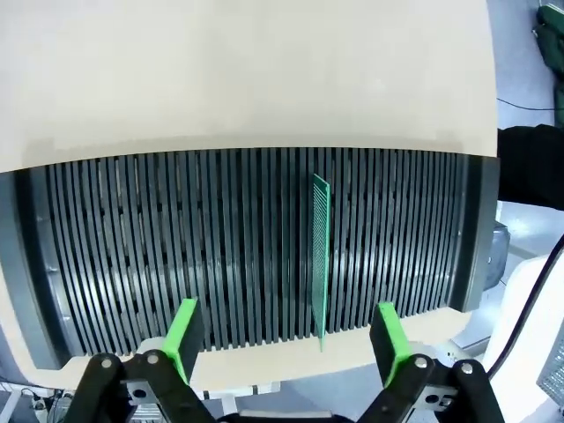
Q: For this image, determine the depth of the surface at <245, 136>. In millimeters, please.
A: ~259 millimeters
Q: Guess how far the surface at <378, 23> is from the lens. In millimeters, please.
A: ~261 millimeters
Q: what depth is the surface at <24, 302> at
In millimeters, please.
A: ~193 millimeters
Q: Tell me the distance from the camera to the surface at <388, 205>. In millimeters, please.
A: ~283 millimeters
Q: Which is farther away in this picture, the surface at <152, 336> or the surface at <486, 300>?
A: the surface at <486, 300>
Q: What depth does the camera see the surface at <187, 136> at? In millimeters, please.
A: ~247 millimeters
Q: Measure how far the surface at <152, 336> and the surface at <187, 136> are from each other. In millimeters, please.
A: ~178 millimeters
